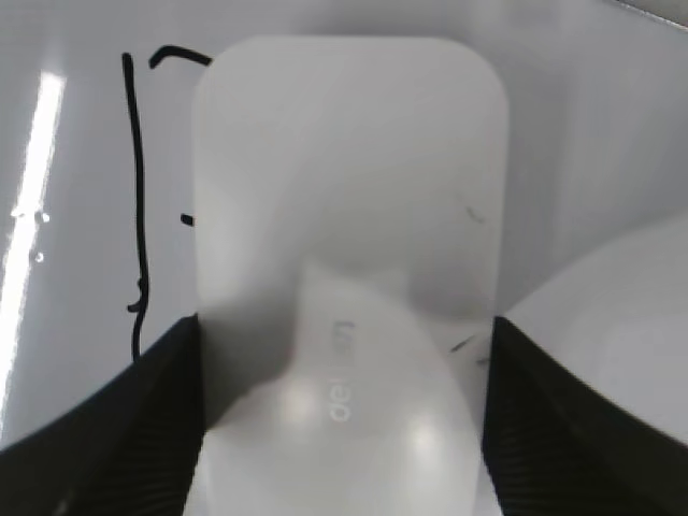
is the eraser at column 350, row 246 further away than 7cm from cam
Yep.
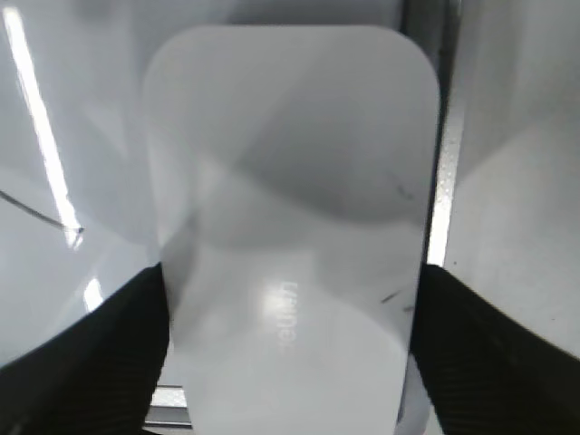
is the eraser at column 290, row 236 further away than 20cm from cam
Nope.
